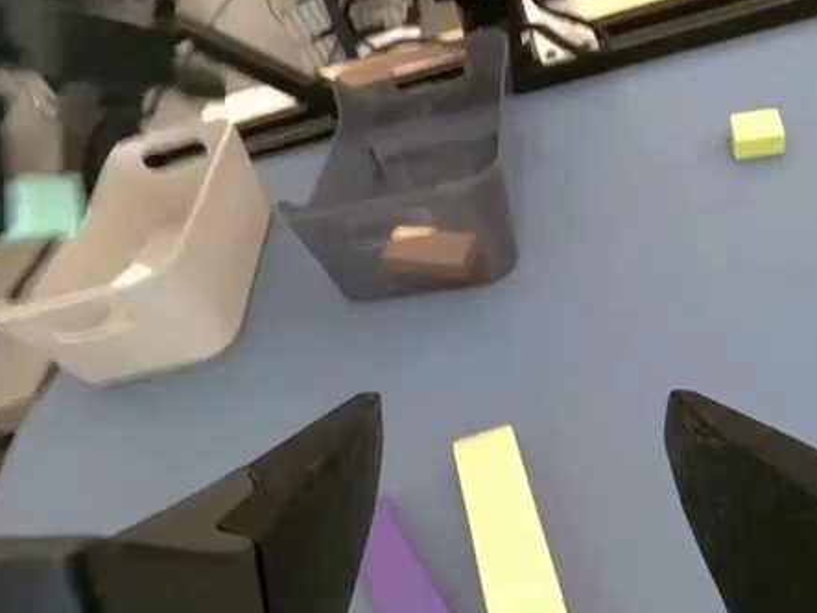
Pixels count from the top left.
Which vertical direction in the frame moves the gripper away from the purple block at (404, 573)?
up
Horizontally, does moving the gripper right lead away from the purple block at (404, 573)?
yes
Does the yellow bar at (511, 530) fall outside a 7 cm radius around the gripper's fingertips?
yes
